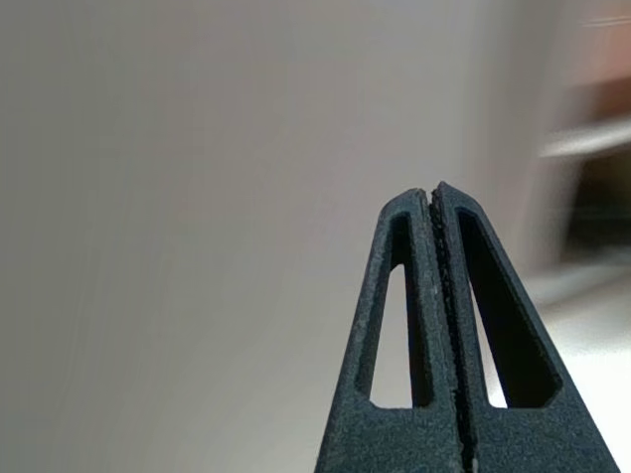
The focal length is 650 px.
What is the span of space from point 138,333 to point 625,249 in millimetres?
1201

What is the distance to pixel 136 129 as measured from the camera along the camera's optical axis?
1.567 feet

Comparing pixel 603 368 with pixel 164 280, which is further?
pixel 603 368

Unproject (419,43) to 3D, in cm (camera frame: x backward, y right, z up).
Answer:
(-56.0, 9.1, 17.0)

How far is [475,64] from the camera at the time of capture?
0.594 m

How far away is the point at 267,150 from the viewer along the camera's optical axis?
542 mm

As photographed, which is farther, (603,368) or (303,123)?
(603,368)

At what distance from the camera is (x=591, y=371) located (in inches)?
47.66

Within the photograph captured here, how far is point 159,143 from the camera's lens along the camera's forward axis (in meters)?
0.493

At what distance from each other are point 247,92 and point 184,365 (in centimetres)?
28.1

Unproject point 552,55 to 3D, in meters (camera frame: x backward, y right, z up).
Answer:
(-0.620, 0.234, 0.180)

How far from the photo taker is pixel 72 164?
18.46 inches

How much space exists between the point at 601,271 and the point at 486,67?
94.3 cm

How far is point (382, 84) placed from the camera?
57.3cm

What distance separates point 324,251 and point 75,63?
0.970 feet

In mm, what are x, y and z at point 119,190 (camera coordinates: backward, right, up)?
(-499, -147, 35)

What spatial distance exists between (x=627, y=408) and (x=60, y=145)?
1.094 metres

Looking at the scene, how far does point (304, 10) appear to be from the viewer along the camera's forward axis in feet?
1.630

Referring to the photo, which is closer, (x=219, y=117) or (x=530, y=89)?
(x=219, y=117)

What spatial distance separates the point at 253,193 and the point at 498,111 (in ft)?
0.872

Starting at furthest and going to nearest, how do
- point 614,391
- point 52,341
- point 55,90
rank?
1. point 614,391
2. point 52,341
3. point 55,90

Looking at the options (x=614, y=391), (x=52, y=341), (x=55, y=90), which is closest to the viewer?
(x=55, y=90)

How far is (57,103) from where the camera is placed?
1.451 ft
